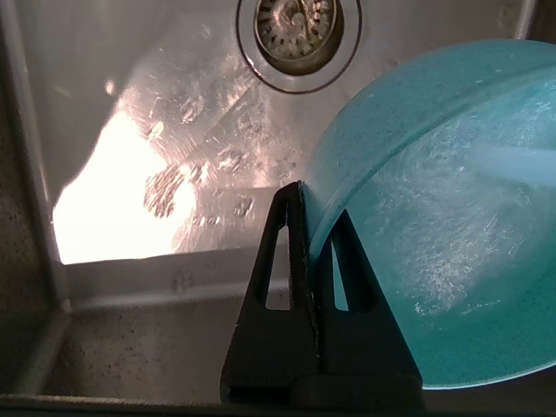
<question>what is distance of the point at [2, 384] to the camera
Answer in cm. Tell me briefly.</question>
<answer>24.9 cm from the camera.</answer>
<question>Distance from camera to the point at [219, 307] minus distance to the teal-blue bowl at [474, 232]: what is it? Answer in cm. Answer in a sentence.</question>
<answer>It's 22.8 cm farther away.</answer>
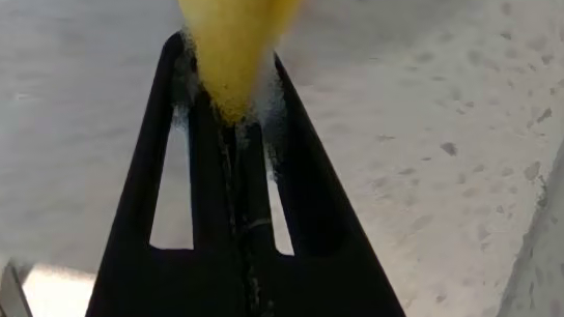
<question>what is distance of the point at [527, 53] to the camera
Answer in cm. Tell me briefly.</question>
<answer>17.9 cm from the camera.</answer>
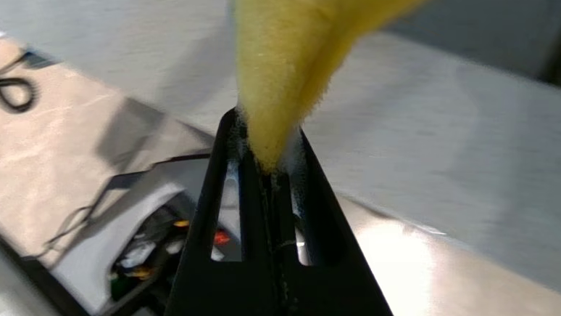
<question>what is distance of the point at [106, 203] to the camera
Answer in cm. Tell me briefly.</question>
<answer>110.8 cm from the camera.</answer>
